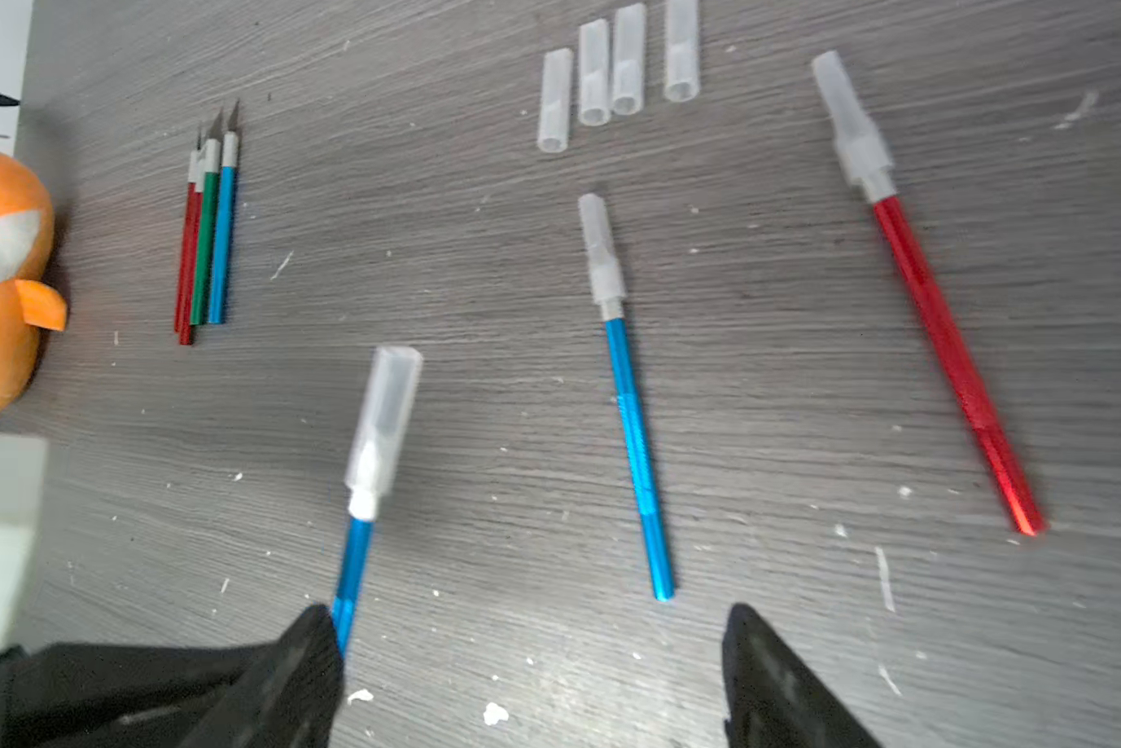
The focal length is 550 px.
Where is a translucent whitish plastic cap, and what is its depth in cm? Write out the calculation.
Position in the image: (860, 145)
Edge pixels: (823, 54), (881, 199)
Apparent size = sqrt((881 - 823)^2 + (199 - 54)^2) = 156 px
Physical size ≈ 4.9 cm
Distance from the camera = focal length * physical size / apparent size = 550 * 4.9 / 156 = 17.3 cm
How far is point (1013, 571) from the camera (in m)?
0.150
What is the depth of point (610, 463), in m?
0.211
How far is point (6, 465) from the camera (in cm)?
10.6
